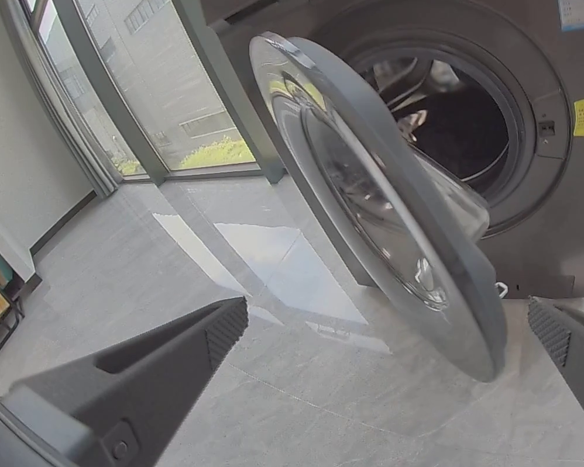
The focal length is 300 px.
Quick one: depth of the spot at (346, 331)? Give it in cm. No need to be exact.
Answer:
I'd estimate 80 centimeters.
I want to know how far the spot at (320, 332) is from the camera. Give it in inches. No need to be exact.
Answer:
The spot at (320, 332) sits about 33 inches away.
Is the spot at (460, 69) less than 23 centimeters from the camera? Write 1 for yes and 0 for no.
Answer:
0
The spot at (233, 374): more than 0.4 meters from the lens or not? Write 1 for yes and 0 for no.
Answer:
1
